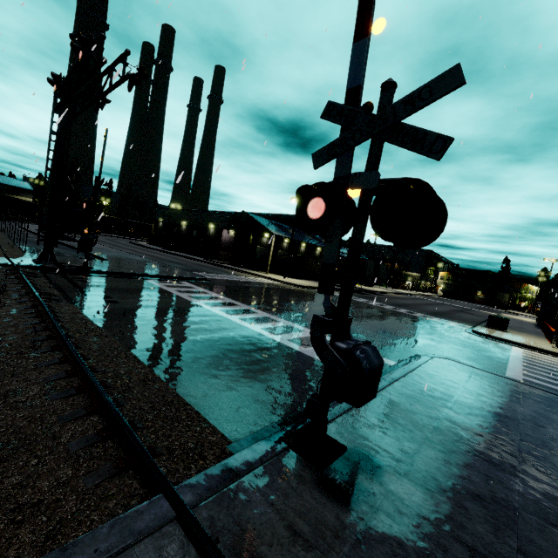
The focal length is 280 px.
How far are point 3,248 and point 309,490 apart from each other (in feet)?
72.7

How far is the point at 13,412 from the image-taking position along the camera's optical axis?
384 centimetres

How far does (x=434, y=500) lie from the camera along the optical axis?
11.5 feet

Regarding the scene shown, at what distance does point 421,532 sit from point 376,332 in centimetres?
1175

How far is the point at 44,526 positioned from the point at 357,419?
14.3 feet

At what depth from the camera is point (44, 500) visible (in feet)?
8.97

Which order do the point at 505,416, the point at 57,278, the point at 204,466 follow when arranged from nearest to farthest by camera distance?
the point at 204,466 → the point at 505,416 → the point at 57,278

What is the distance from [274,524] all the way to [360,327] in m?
12.8

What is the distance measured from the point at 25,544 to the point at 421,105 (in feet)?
18.9

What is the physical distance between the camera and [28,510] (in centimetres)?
261

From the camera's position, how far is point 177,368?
634cm

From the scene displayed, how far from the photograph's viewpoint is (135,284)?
15055 millimetres

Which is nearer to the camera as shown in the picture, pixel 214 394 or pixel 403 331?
pixel 214 394

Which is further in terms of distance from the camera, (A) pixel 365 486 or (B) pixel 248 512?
(A) pixel 365 486

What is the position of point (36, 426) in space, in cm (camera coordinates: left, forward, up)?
(319, 366, -194)

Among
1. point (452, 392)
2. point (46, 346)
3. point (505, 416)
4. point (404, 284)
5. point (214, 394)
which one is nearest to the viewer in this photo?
point (214, 394)

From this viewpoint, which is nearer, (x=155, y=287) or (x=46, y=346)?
(x=46, y=346)

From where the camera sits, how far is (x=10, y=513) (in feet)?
8.40

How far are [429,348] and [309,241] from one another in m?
32.4

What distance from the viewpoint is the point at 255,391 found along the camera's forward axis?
5926mm

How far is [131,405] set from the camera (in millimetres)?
4422

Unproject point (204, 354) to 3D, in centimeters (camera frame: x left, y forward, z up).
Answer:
(198, 741, -200)

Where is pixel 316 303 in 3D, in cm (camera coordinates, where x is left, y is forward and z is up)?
(-279, 2050, -183)
